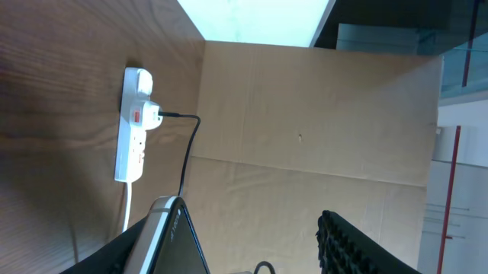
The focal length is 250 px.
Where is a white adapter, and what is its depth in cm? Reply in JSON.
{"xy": [141, 119], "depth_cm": 41.5}
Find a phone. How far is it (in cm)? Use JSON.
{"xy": [166, 252], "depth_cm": 7.5}
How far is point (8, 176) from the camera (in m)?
0.26
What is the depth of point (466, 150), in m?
2.27
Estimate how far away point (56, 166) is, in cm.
31.6
